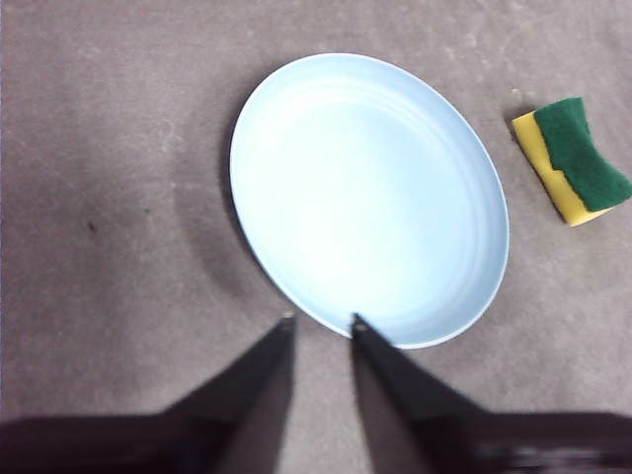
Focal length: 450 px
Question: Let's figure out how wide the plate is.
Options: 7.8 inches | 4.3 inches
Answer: 7.8 inches

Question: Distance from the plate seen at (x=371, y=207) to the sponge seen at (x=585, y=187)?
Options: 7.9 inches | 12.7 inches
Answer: 7.9 inches

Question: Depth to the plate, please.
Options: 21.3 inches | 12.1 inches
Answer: 12.1 inches

